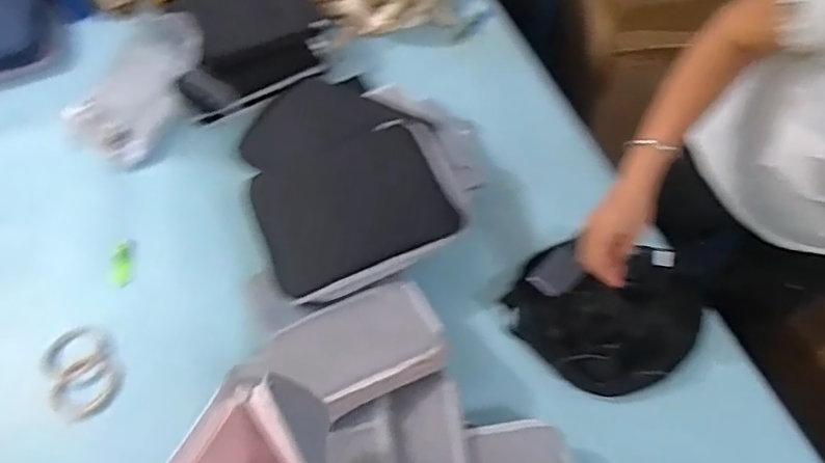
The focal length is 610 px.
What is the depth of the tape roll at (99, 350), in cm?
91.3
